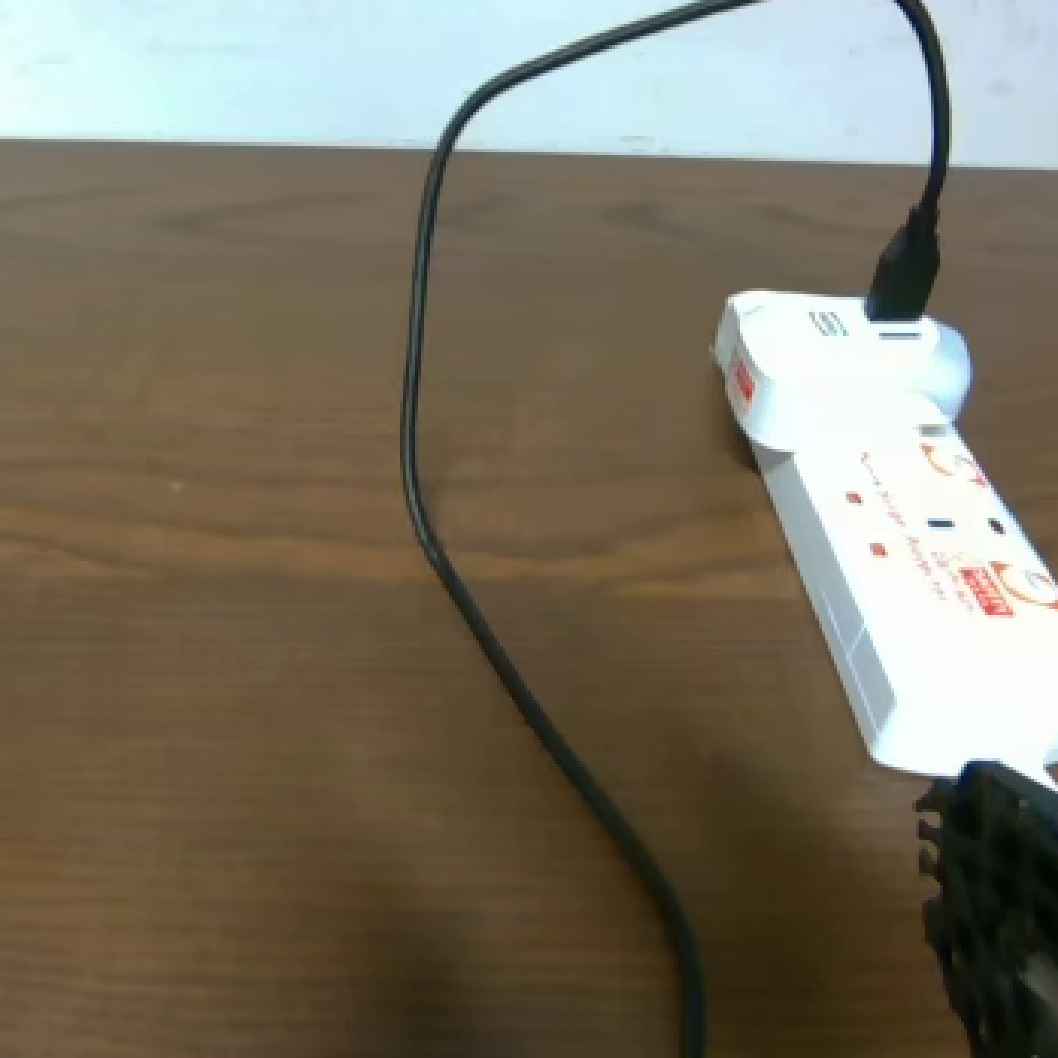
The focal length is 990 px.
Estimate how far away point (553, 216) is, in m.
0.491
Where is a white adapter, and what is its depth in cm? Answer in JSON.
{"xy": [977, 680], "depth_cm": 23.5}
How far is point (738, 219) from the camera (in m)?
0.489
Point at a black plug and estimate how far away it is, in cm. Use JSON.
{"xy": [910, 259], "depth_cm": 29.7}
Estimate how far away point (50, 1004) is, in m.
0.204
